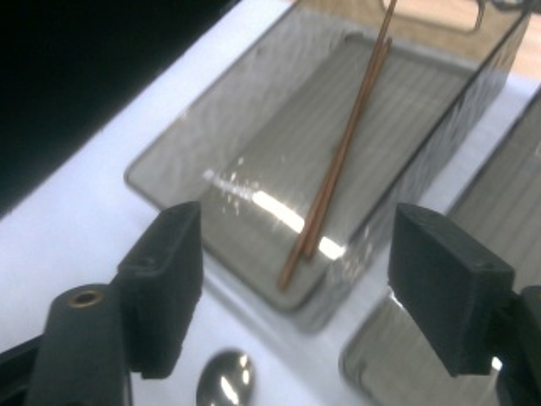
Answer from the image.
The estimated depth of the spot at pixel 335,305 from the camera is 233 millimeters.
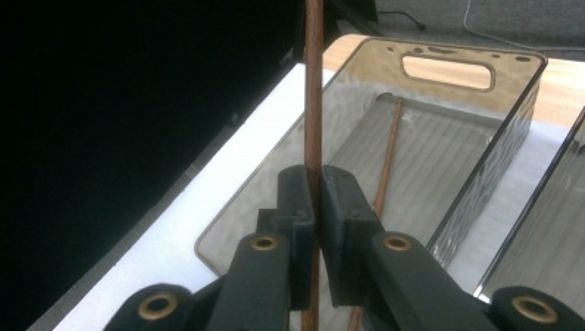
The estimated depth of the spot at pixel 209,100 from the camera is 1013 millimeters.
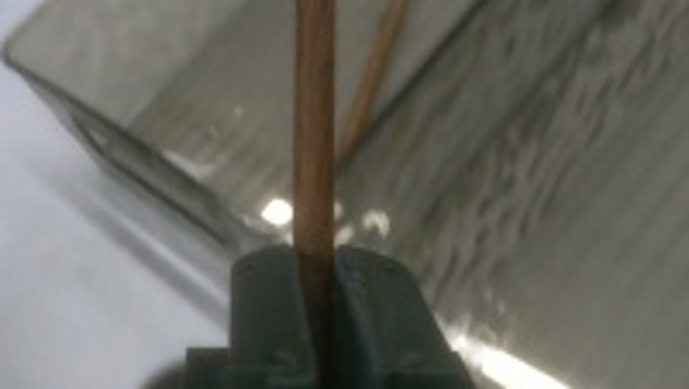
The estimated depth of the spot at pixel 180,98 from the camera is 346 millimeters.
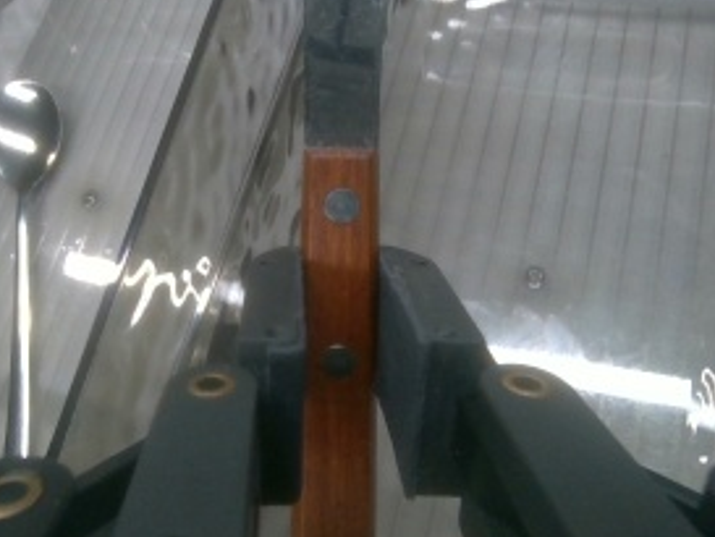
The estimated depth of the spot at pixel 428,331 from the camera is 76 millimeters.
